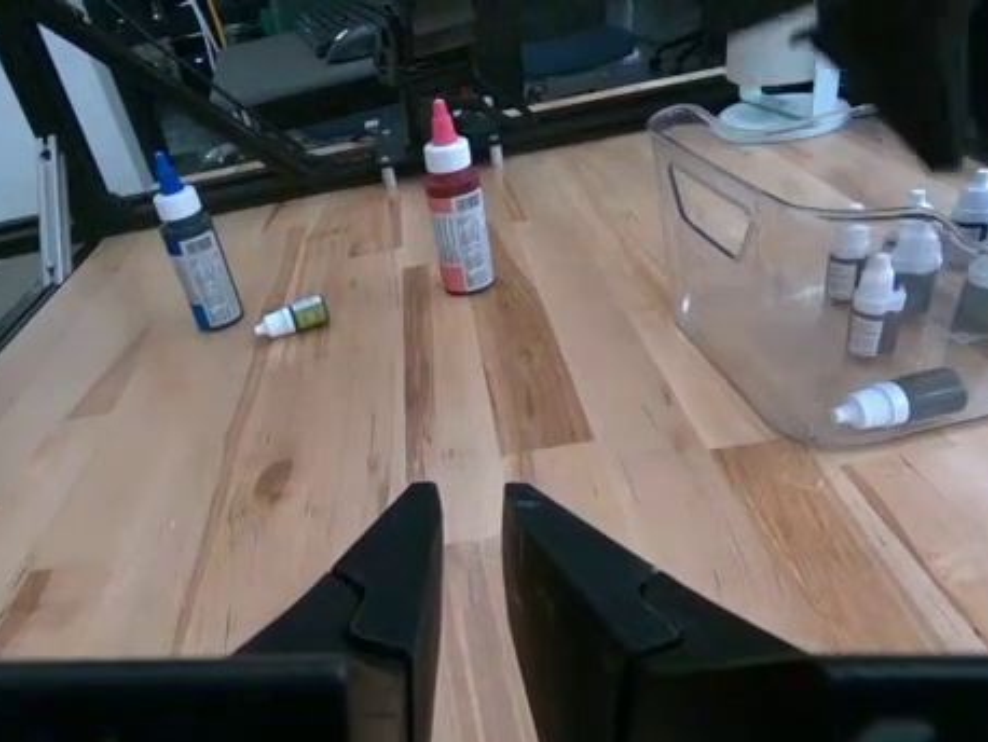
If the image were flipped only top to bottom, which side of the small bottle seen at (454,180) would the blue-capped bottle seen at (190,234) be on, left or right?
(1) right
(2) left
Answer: (2) left
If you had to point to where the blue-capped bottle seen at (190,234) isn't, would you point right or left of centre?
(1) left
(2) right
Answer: (2) right
